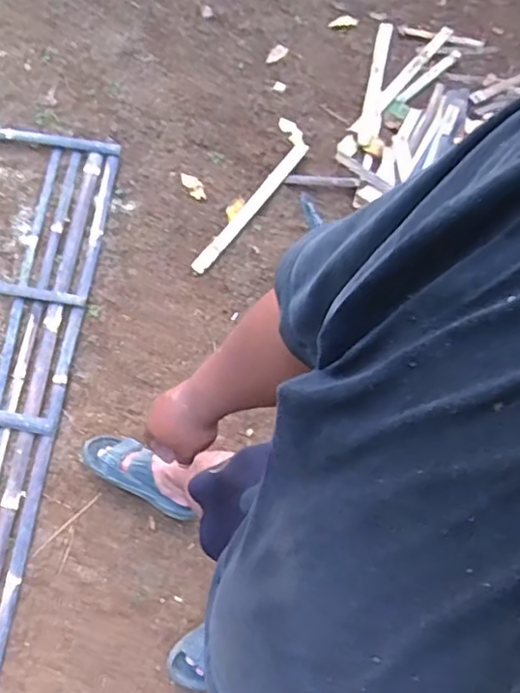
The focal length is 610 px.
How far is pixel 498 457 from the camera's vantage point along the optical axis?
19.1 cm

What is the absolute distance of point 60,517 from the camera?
1.277 m

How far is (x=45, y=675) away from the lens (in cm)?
114.9

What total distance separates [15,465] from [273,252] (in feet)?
2.697

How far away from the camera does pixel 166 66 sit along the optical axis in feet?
6.003

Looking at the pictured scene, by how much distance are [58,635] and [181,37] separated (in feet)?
5.501

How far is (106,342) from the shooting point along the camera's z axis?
1449 millimetres

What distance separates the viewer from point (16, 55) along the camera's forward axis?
1.783 metres

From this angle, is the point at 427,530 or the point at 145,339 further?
the point at 145,339

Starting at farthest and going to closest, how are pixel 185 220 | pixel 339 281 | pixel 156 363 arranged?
1. pixel 185 220
2. pixel 156 363
3. pixel 339 281

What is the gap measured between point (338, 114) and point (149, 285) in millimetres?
715

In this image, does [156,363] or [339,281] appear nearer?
[339,281]

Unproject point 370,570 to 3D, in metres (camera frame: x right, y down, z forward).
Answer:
(0.038, 0.083, 0.227)

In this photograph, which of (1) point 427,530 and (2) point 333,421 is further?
(2) point 333,421

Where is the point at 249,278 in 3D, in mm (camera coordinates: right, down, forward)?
(-40, -161, 1570)

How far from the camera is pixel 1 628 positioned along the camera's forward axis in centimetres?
116.1

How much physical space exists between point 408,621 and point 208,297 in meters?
1.350

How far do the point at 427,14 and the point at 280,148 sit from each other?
0.622 metres

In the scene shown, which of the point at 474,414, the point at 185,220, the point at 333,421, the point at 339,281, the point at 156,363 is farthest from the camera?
the point at 185,220

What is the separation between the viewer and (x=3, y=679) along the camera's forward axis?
1122 mm

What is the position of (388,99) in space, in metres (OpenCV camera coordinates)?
(0.319, -0.654, 1.814)

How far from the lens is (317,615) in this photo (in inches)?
10.13

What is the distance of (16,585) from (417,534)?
4.051 feet
